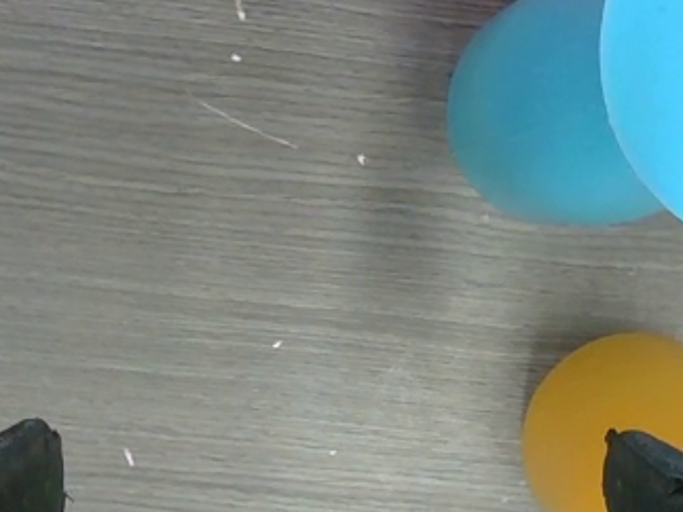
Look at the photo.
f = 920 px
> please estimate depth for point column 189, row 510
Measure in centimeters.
33.5 centimeters
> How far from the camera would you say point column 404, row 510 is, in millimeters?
338 millimeters
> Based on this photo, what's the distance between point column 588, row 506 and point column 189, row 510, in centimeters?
14.6 centimeters
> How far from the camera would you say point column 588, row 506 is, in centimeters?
28.0 centimeters
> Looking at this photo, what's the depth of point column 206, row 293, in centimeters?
32.9 centimeters
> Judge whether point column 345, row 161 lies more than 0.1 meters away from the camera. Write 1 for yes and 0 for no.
1
